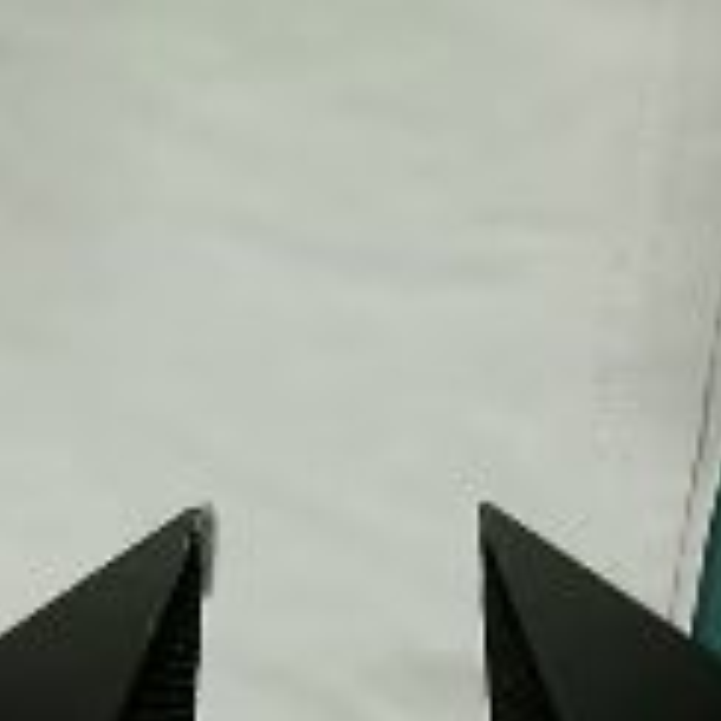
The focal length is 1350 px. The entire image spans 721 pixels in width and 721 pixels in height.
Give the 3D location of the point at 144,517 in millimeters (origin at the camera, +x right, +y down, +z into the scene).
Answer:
(-53, 38, 328)

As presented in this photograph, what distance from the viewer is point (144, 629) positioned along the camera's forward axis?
0.431ft

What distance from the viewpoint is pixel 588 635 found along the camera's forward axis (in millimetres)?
128

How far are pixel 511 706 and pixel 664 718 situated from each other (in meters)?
0.040

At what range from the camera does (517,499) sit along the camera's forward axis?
30.9 centimetres

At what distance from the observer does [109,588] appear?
0.139m

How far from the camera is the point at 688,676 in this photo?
119 millimetres

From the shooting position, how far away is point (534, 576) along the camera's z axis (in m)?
0.143

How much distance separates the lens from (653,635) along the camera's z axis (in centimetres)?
12.8

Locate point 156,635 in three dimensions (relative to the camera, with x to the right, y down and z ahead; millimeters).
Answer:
(-21, 28, 136)

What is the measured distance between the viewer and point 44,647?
0.124m

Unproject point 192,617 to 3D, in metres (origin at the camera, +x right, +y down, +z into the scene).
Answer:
(-0.019, 0.030, 0.155)

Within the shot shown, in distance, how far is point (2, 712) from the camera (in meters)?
0.110
